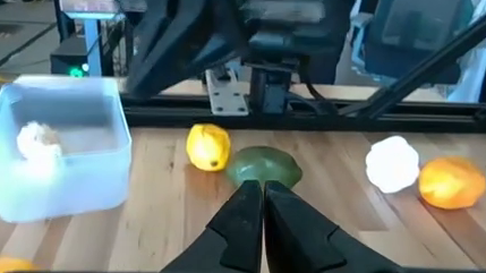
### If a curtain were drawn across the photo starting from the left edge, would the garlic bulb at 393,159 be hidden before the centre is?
no

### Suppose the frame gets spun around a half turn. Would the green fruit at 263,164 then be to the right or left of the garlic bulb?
right

